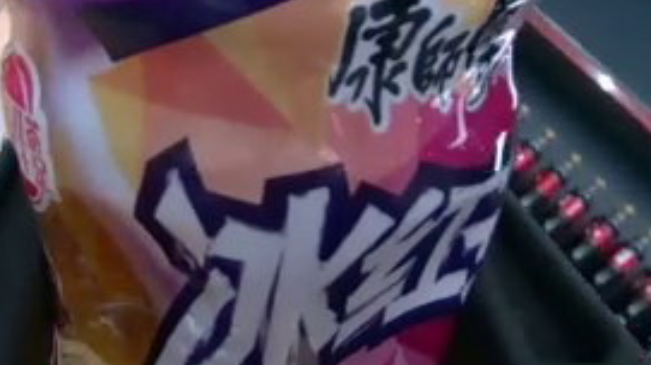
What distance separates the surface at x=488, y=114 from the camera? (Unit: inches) about 3.1 inches
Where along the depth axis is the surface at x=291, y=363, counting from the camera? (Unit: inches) about 3.3 inches
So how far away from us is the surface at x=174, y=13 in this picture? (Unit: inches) about 2.5 inches
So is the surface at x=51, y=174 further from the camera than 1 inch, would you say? yep
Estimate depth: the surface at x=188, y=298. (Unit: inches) about 3.1 inches
